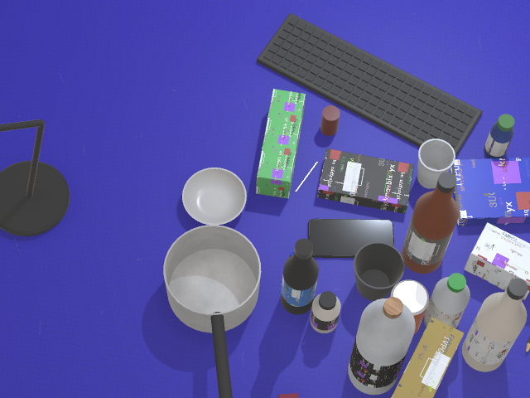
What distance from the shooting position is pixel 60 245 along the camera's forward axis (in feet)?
7.509

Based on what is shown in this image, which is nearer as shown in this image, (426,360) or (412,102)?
(426,360)

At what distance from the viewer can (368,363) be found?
204.7cm

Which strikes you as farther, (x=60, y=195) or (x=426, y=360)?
(x=60, y=195)

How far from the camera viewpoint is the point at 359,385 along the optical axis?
2.158 meters

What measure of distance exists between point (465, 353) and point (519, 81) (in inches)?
23.37

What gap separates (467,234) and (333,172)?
10.80 inches

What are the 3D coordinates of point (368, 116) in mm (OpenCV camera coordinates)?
(200, -159, 2409)

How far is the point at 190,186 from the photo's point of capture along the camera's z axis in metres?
2.326

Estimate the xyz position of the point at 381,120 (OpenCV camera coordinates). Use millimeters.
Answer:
(224, -151, 2405)

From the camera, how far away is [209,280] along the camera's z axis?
7.416ft

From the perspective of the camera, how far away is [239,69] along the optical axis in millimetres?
2466

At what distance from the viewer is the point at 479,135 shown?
2412mm

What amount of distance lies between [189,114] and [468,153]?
542mm

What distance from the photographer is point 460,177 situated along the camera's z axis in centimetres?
233.3

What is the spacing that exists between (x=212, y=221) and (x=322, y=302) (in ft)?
0.940
